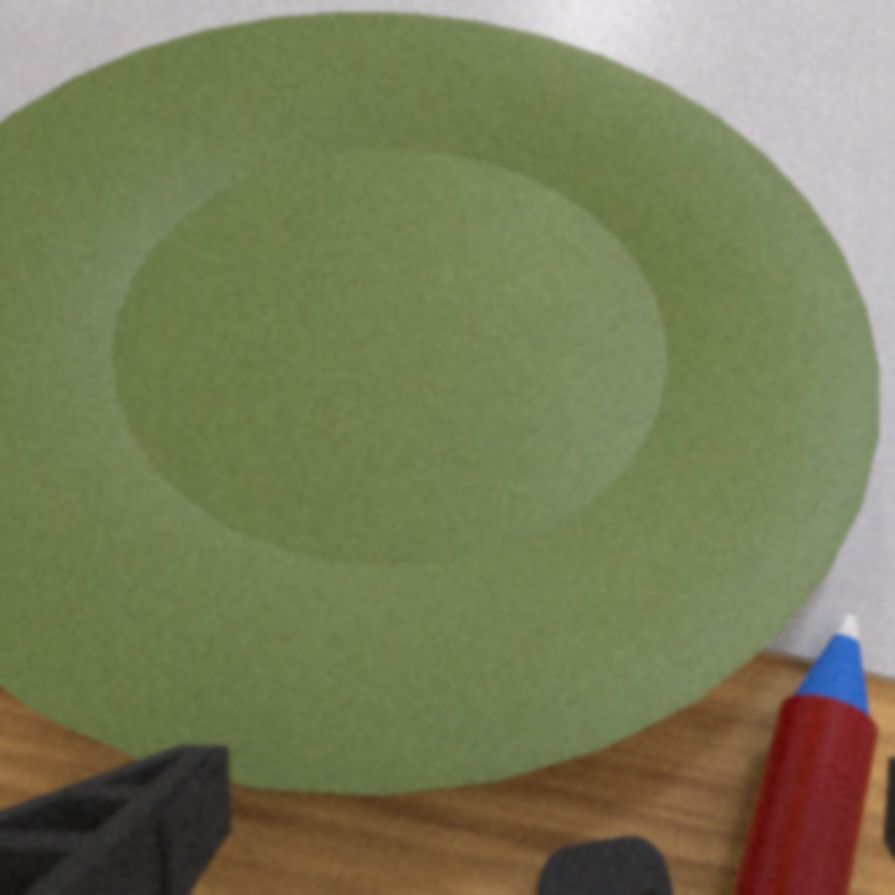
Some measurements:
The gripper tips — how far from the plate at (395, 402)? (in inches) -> 4.4in
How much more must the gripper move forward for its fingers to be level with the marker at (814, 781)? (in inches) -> 1.6in
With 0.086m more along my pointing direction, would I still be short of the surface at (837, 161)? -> yes
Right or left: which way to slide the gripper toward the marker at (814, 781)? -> right
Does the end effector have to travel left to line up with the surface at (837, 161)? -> no
